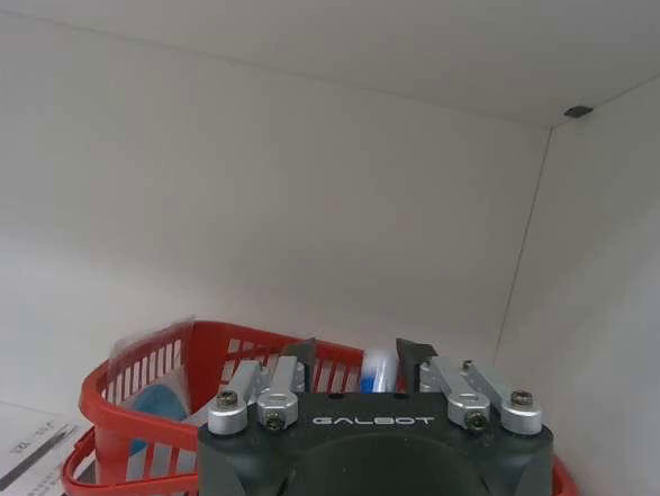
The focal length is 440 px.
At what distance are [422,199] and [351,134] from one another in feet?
0.273

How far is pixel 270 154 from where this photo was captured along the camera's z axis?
1.265 feet

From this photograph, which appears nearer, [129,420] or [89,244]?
[129,420]

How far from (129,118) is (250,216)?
13.6 centimetres

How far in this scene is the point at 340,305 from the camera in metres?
0.390

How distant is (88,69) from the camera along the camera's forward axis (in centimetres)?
38.6

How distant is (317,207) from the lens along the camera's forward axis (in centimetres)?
38.7

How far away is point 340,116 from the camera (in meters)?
0.379

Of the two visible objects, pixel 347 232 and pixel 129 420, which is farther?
pixel 347 232

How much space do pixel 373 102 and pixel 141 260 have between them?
0.250m

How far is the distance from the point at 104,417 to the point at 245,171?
0.235 m

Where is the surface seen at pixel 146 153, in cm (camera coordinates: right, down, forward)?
(-16.2, -8.3, 39.1)

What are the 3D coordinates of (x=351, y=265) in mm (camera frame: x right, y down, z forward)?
(19, 16, 389)

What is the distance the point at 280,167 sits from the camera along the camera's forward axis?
0.386 meters

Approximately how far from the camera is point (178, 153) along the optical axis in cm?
39.0

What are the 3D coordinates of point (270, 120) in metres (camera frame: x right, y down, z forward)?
(-0.051, -0.110, 0.383)

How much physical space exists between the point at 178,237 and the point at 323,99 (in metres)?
0.177

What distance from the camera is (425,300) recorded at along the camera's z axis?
1.269 feet

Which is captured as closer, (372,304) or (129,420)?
(129,420)

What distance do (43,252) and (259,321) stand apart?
0.207 m

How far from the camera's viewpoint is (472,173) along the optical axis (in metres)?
0.377
